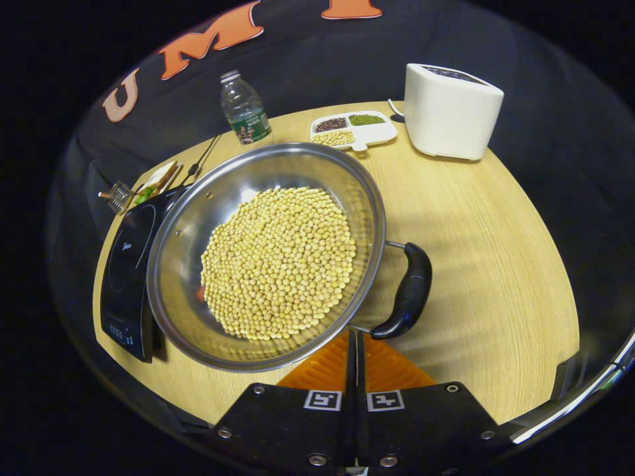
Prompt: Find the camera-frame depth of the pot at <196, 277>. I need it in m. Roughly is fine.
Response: 0.24 meters.

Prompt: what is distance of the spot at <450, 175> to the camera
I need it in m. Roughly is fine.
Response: 0.25 meters.

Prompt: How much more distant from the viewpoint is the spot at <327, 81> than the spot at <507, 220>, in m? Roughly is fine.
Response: 0.27 meters.

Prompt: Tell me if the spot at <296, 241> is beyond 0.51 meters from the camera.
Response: No.

